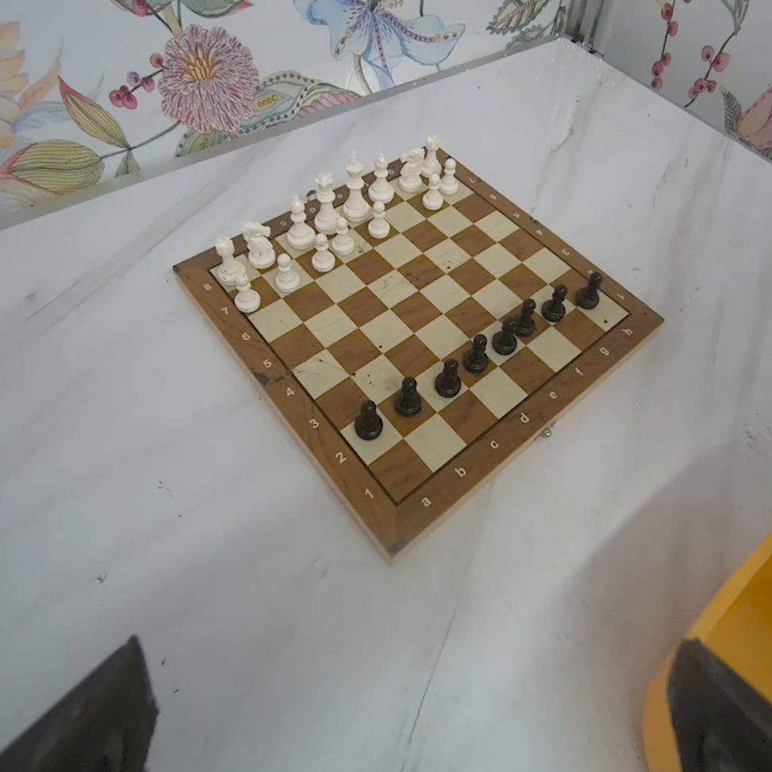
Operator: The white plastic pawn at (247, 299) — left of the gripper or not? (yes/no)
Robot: Yes.
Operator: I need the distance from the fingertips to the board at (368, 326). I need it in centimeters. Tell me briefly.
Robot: About 26 cm.
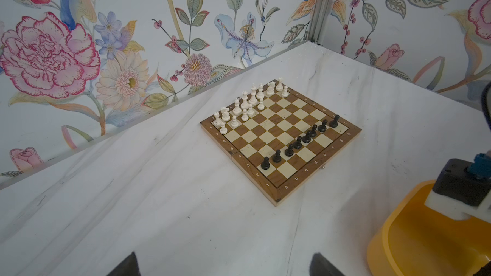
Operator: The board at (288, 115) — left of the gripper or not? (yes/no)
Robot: No.
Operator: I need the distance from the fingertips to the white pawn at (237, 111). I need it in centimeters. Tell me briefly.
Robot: About 36 cm.
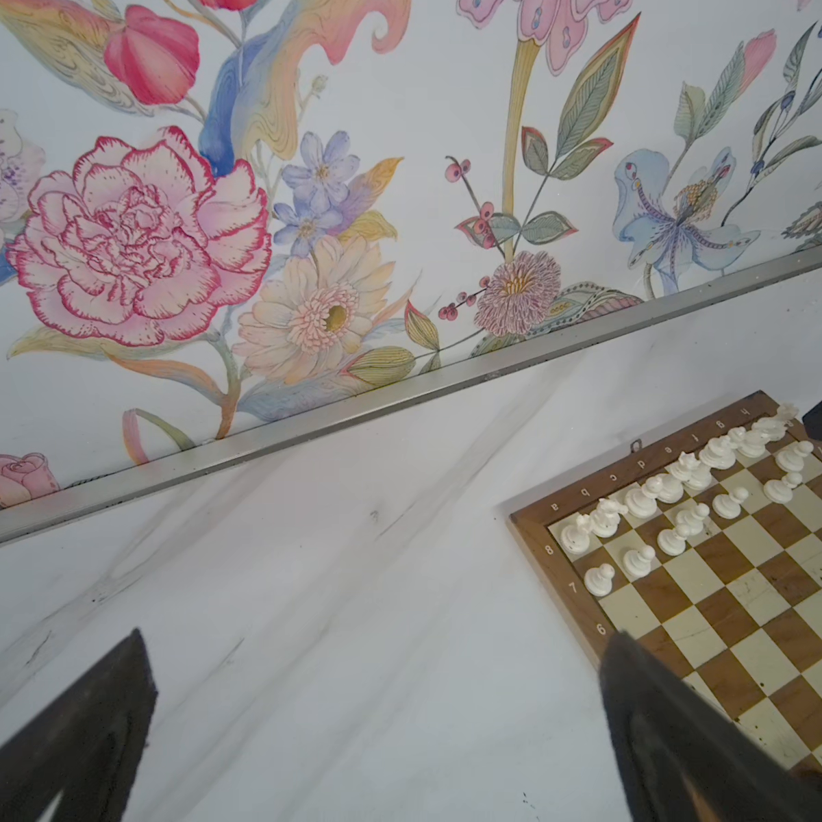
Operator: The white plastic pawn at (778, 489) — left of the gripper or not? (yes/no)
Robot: No.
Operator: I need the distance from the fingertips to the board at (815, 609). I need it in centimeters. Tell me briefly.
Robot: About 33 cm.
